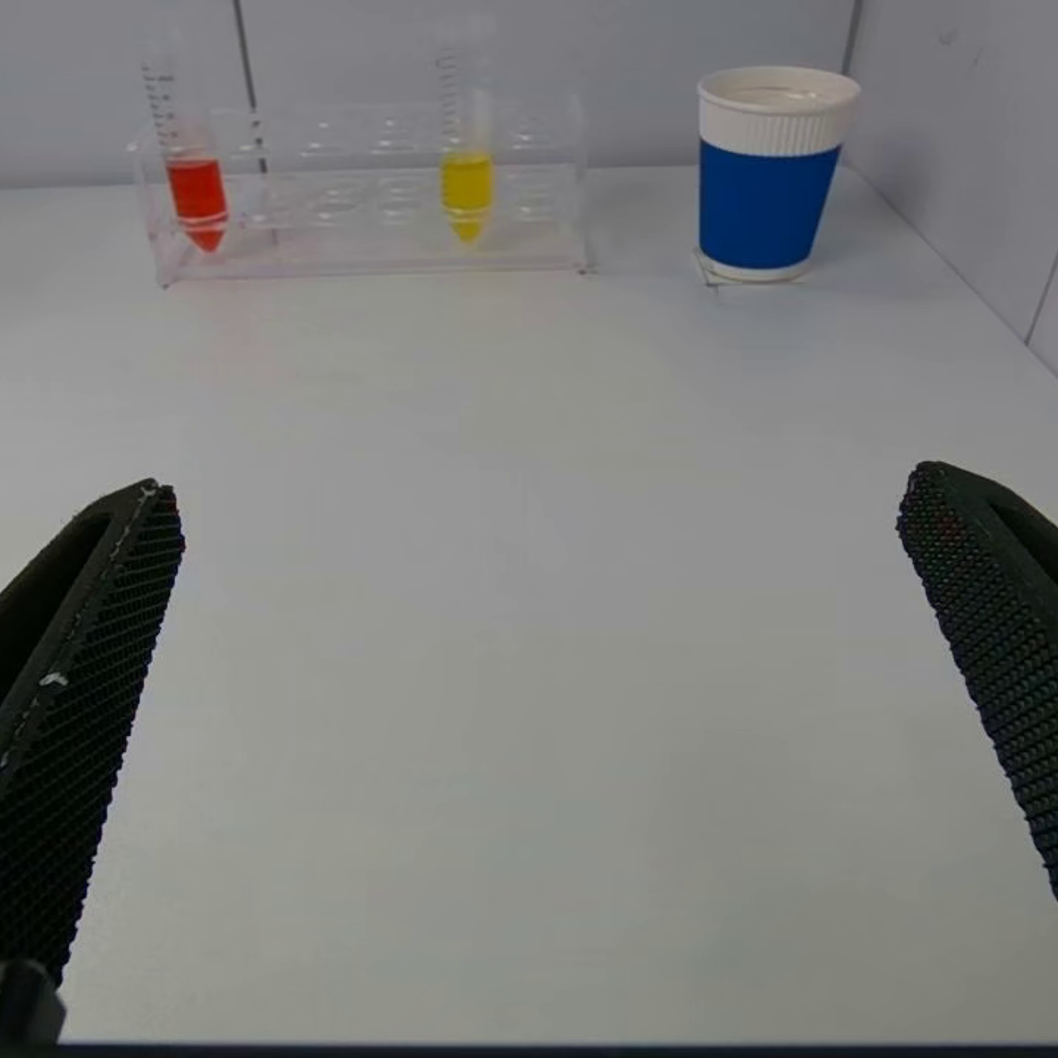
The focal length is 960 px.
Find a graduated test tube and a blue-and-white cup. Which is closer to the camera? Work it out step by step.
Graduated test tube: pixel (175, 97), depth ≈ 57.0 cm
Blue-and-white cup: pixel (776, 108), depth ≈ 44.3 cm
Depths: 44.3 < 57.0
Closer to the camera: blue-and-white cup
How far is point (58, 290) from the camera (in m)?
0.530
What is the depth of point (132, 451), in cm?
39.8
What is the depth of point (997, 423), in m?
0.391
